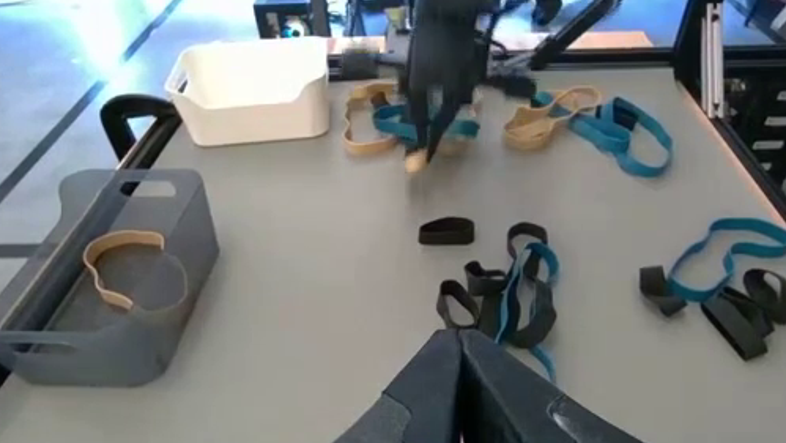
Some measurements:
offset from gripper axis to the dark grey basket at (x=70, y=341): 0.249 m left and 0.115 m down
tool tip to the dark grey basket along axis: 0.219 m
